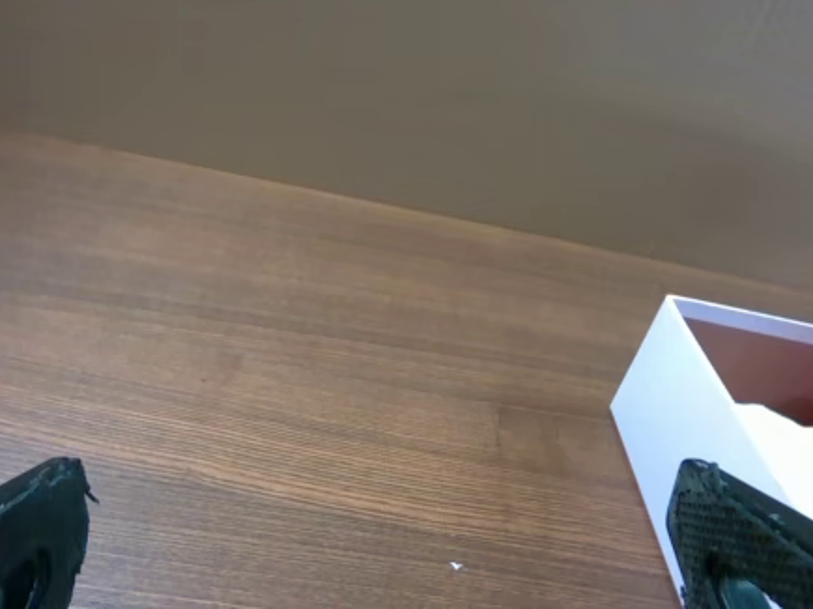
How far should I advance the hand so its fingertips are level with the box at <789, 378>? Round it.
About 24 cm.
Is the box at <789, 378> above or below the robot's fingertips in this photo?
Above.
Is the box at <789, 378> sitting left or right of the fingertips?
Right.
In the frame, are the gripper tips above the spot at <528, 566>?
Yes.
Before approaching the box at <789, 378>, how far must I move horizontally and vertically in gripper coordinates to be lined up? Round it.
Right by 26 cm, down by 15 cm.
